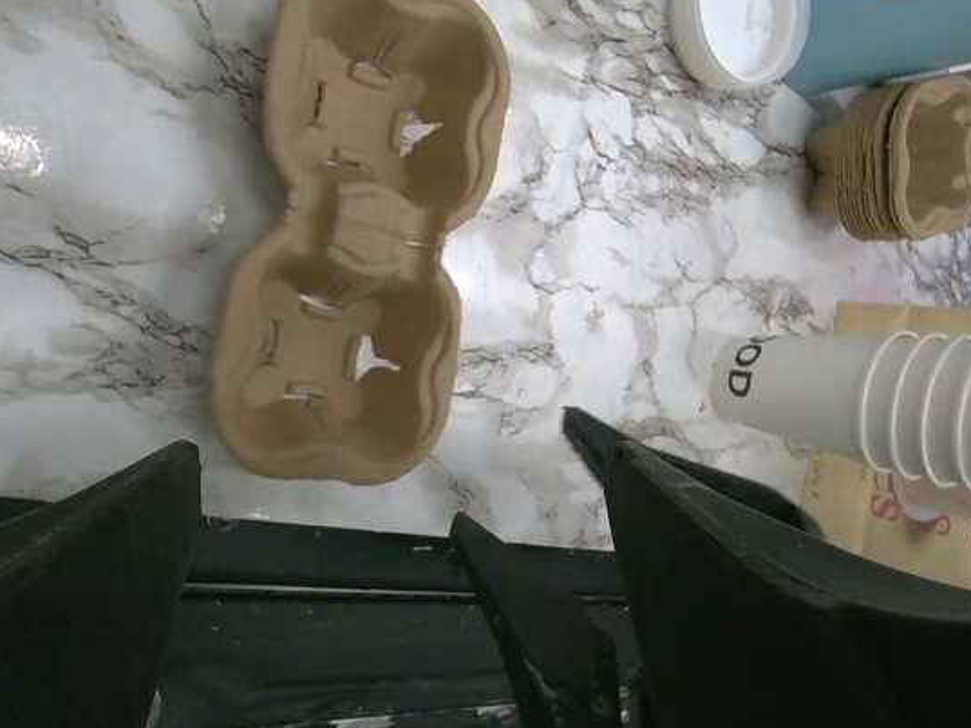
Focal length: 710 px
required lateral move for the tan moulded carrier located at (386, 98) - left
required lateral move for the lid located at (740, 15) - right
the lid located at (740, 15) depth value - 431 mm
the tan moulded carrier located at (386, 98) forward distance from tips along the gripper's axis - 231 mm
